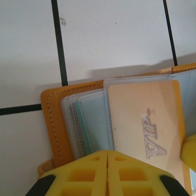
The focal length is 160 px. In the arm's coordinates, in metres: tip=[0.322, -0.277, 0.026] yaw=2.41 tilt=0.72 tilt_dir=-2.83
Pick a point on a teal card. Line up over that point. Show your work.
Teal card: pixel (94, 123)
Where the gripper would land: (97, 152)
Error right in the picture ≈ -0.008 m
Error up in the picture ≈ 0.020 m
Picture right, in the arm's axes = (cos(yaw), sin(yaw)) = (cos(2.41), sin(2.41)) = (-0.744, 0.668)
Picture up, in the arm's axes = (-sin(yaw), cos(yaw)) = (-0.668, -0.744)
Move = error right × picture right + error up × picture up = -0.008 × (-0.744, 0.668) + 0.020 × (-0.668, -0.744) = (-0.007, -0.020) m
Target = tip + move = (0.322, -0.277) + (-0.007, -0.020) = (0.315, -0.297) m
Distance to move = √((-0.007)² + (-0.020)²) = 0.021 m
Lined up already (within 0.02 m)? 0.021 ≥ 0.02, so no
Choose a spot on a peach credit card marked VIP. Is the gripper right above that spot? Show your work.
Peach credit card marked VIP: pixel (147, 118)
Where the gripper would land: (97, 152)
Error right in the picture ≈ 0.027 m
Error up in the picture ≈ 0.023 m
Picture right, in the arm's axes = (cos(yaw), sin(yaw)) = (cos(2.41), sin(2.41)) = (-0.744, 0.668)
Picture up, in the arm's axes = (-sin(yaw), cos(yaw)) = (-0.668, -0.744)
Move = error right × picture right + error up × picture up = 0.027 × (-0.744, 0.668) + 0.023 × (-0.668, -0.744) = (-0.035, 0.001) m
Target = tip + move = (0.322, -0.277) + (-0.035, 0.001) = (0.287, -0.276) m
Distance to move = √((-0.035)² + 0.001²) = 0.035 m
Lined up (within 0.02 m)? 0.035 ≥ 0.02, so no
